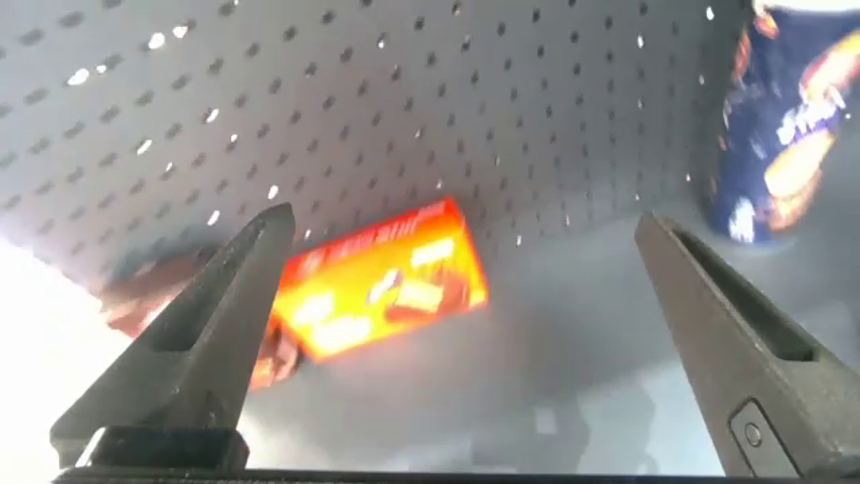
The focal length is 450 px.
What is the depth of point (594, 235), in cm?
42.2
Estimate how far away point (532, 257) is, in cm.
42.3
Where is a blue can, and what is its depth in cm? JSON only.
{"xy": [796, 71], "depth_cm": 25.9}
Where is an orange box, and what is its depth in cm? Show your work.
Pixel: (390, 277)
Endpoints: (279, 319), (473, 247)
Apparent size = √((473 − 279)² + (319 − 247)²) = 207 px
Actual size ≈ 16.2 cm
Depth = focal length × actual size / apparent size = 450 × 16.2 / 207 = 35.2 cm
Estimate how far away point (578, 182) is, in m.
0.39
